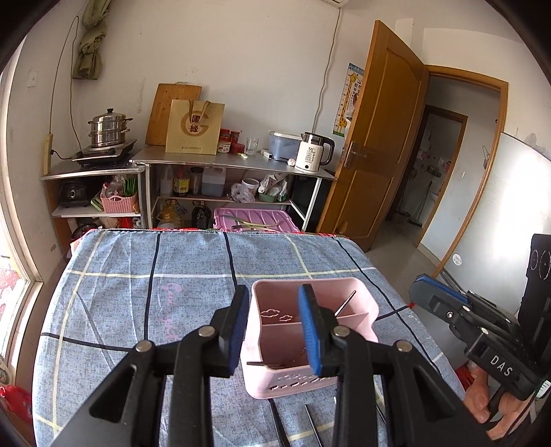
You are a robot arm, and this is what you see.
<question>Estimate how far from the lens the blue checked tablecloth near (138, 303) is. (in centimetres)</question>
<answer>29.4 cm</answer>
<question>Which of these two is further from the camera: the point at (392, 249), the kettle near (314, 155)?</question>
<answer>the point at (392, 249)</answer>
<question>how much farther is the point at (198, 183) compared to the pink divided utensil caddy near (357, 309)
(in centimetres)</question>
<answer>110.9 cm</answer>
